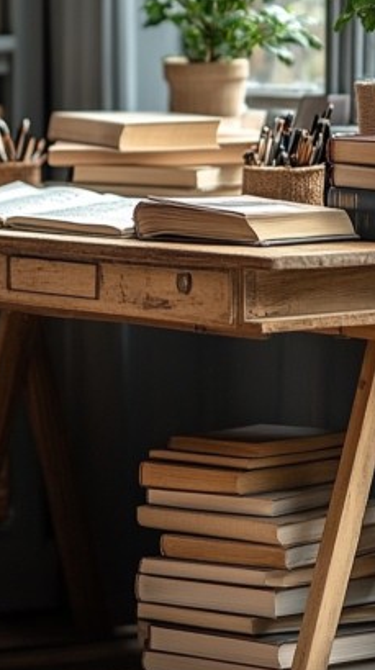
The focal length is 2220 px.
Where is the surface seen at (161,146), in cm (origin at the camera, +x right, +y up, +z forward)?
(-5, 33, 392)

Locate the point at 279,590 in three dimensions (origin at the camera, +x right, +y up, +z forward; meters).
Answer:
(0.14, -0.40, 3.55)

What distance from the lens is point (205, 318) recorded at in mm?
3330

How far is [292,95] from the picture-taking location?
4414mm

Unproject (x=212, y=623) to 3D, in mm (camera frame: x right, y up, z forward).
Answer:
(39, -462, 3612)

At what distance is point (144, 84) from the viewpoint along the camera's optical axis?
4.50m

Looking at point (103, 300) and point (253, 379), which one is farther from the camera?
point (253, 379)

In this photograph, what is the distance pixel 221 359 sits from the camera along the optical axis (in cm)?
438

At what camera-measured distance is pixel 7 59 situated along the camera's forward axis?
4425 mm

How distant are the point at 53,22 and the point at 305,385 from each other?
904 millimetres

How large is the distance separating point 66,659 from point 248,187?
3.45 ft

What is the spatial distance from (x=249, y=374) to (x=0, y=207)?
0.76 meters

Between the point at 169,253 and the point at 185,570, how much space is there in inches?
23.2

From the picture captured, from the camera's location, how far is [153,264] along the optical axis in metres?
3.41

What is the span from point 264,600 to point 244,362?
2.82ft

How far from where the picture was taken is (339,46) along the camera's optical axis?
13.7ft

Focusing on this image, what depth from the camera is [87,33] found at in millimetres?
4360

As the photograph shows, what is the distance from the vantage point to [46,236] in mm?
3598

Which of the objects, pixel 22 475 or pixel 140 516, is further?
pixel 22 475

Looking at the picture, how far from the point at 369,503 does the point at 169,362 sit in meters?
0.85
